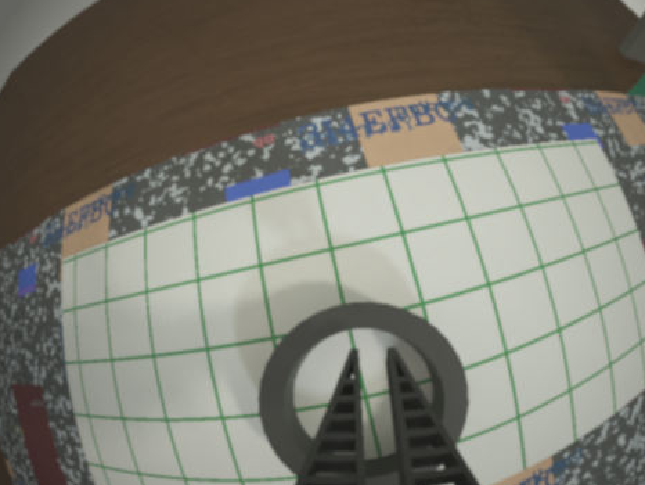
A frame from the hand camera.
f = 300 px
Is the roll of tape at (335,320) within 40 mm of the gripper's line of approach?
Yes

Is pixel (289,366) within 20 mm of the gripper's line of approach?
No

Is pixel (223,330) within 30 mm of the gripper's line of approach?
No

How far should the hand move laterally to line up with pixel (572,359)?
Right 135 mm

